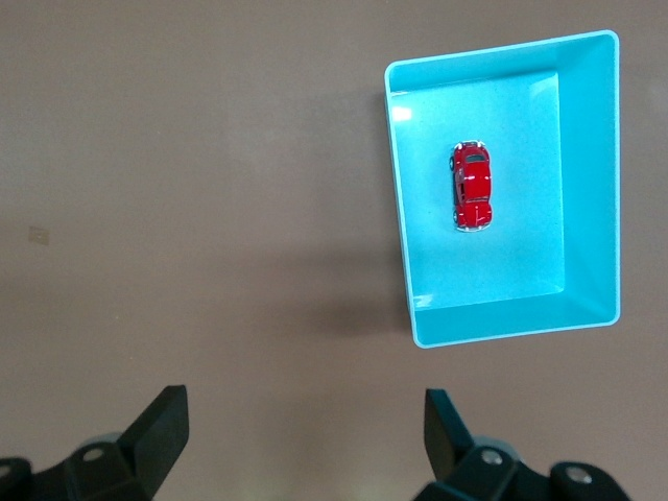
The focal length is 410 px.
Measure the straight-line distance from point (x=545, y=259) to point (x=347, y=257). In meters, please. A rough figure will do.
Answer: 0.27m
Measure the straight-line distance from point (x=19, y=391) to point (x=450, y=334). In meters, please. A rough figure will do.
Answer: 0.64m
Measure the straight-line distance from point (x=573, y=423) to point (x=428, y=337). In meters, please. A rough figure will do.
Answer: 0.30m
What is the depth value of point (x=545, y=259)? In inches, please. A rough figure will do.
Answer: It's roughly 22in from the lens.
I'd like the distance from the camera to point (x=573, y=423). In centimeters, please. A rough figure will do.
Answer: I'd estimate 60cm.
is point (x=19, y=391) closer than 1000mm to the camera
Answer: yes
